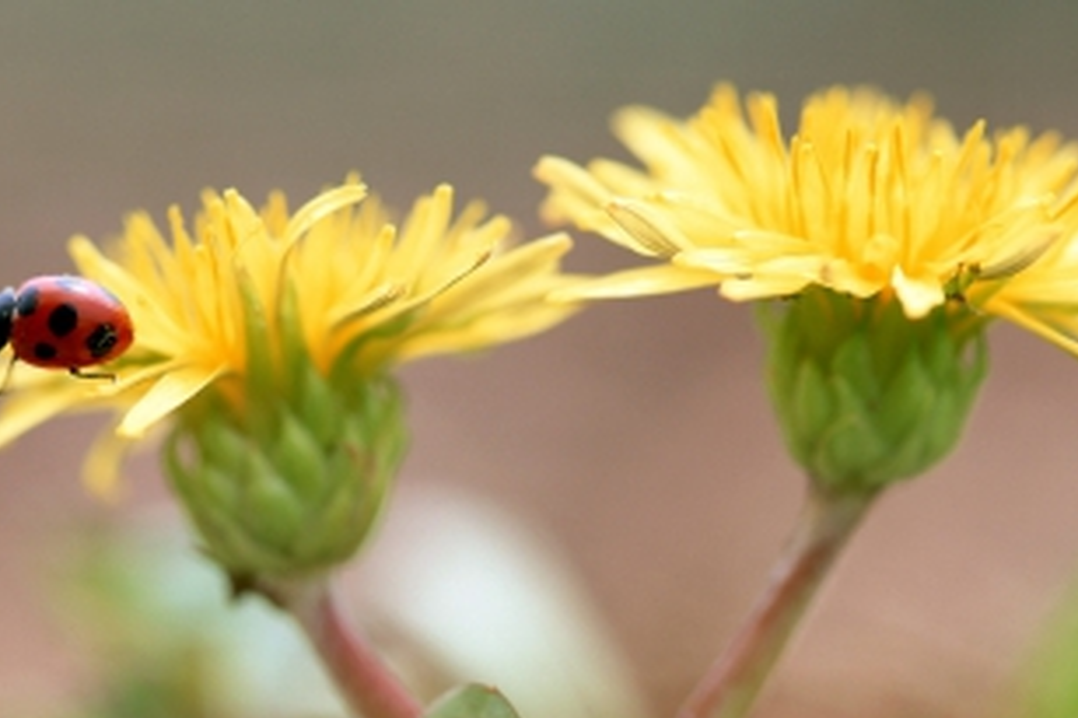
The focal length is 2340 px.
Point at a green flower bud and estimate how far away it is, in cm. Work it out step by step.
Location: (288, 474)
Opposite edges: (190, 516), (404, 425)
Span in the image = sqrt((404 - 190)^2 + (516 - 425)^2) = 233 px
Actual span: about 1.1 cm
Depth = focal length * actual span / span in the image = 2340 * 1.1 / 233 = 11.0 cm
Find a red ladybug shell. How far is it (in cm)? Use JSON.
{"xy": [57, 323], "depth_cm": 10.2}
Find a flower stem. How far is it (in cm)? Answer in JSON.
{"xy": [743, 667], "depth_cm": 11.0}
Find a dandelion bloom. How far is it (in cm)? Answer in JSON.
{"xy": [271, 309], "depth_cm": 10.6}
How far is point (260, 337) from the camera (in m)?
0.106
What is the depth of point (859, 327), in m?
0.105
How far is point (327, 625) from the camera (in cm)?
11.4
